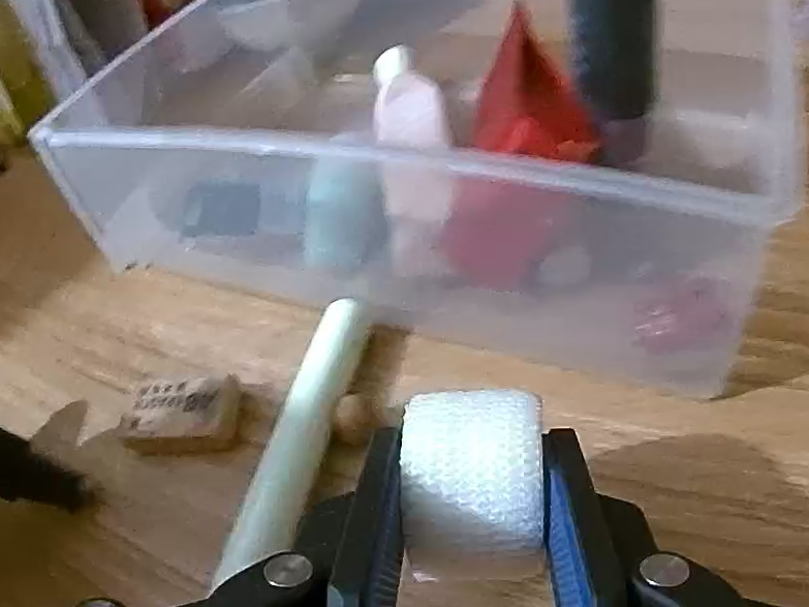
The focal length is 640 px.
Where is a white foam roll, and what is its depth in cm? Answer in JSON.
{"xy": [469, 457], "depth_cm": 10.8}
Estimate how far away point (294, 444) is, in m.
0.167
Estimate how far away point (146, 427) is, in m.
0.183
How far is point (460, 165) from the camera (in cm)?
13.7
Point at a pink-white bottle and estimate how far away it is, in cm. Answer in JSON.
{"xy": [412, 117], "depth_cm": 26.5}
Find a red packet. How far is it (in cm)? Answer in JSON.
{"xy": [498, 234], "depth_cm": 15.0}
